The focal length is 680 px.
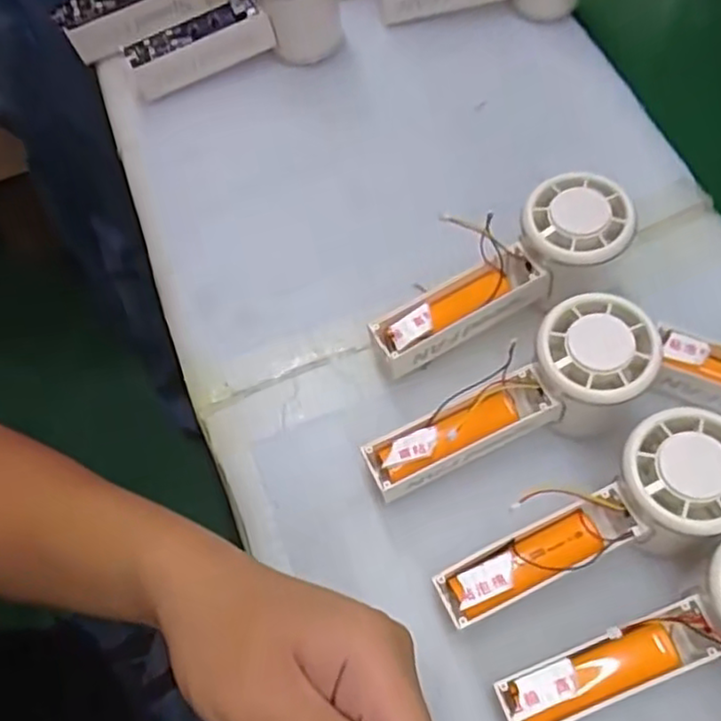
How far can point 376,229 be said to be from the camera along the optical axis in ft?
1.44

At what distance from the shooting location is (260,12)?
474mm

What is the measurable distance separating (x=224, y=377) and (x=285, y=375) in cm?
3.5

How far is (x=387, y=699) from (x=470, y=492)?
0.15 m

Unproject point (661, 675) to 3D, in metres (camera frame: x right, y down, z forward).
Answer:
(0.126, 0.131, 0.271)

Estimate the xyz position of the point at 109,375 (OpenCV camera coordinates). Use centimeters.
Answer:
(-44.8, 2.9, 123.6)

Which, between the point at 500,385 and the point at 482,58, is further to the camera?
the point at 482,58

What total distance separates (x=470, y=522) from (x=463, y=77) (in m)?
0.32

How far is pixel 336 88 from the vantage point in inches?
19.29

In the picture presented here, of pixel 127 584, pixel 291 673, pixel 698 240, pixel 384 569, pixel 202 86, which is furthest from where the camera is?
pixel 202 86

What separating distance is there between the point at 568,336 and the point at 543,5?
1.044 feet

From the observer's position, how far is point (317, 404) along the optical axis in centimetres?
37.5

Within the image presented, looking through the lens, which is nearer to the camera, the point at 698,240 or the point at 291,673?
the point at 291,673

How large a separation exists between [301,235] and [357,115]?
0.10m

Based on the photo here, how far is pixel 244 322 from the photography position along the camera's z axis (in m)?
0.41

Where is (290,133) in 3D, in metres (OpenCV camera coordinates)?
(-0.045, -0.147, 0.463)

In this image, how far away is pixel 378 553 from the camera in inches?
13.33

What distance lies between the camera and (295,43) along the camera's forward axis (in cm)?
50.3

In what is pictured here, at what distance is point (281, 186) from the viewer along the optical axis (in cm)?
44.6

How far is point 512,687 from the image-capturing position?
27.7 centimetres

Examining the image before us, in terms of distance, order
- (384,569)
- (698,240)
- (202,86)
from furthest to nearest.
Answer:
(202,86) > (698,240) > (384,569)

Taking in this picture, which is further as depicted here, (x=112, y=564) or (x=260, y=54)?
(x=260, y=54)

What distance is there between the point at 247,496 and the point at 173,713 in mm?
203
